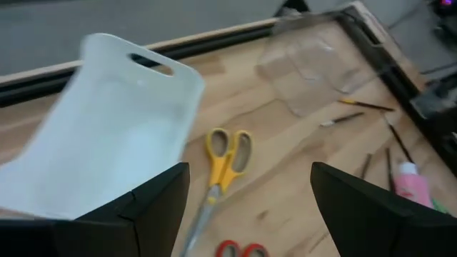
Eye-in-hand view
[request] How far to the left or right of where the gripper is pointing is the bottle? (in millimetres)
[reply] 315 millimeters right
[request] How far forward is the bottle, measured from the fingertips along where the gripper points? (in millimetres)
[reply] 258 millimeters
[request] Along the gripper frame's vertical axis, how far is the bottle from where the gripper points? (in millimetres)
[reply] 177 millimeters down
